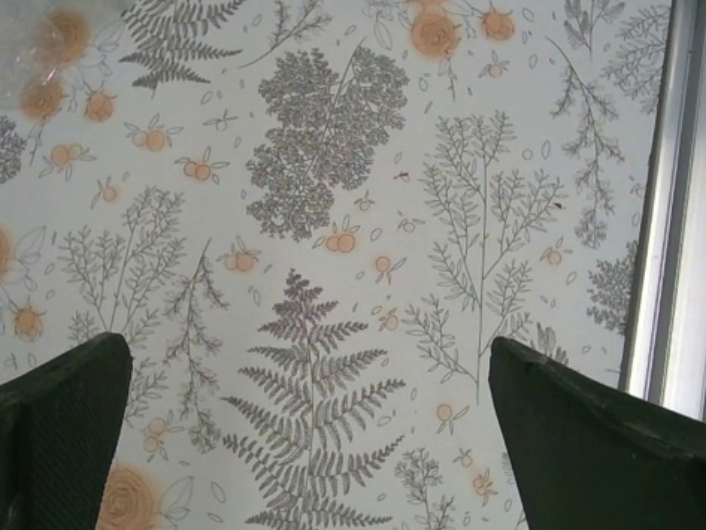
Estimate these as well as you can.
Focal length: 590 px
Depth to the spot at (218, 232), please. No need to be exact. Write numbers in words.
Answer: Three hundred forty-one millimetres.
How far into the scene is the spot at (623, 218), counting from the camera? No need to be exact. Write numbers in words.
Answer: Three hundred forty-six millimetres.
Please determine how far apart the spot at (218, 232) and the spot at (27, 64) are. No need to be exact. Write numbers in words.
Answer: One hundred fifty-six millimetres.
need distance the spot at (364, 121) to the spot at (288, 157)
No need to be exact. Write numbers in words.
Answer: Fifty-one millimetres.
